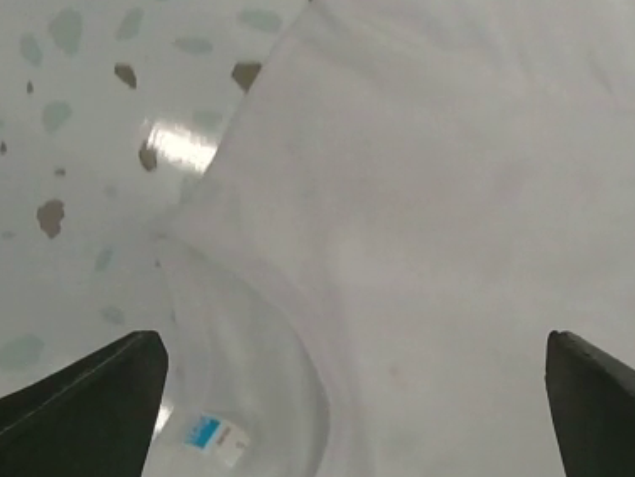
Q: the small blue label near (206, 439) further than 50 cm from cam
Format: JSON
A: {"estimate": false}
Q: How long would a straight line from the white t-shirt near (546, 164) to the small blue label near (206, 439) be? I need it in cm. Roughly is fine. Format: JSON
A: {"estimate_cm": 20}
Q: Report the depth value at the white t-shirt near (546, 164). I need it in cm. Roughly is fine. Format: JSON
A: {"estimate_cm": 31}
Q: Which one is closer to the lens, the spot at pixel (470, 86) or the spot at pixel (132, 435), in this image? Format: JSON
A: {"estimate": "spot at pixel (132, 435)"}
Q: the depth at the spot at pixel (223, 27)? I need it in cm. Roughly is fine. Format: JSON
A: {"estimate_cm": 31}
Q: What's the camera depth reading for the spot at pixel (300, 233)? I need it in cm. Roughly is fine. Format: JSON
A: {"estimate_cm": 31}
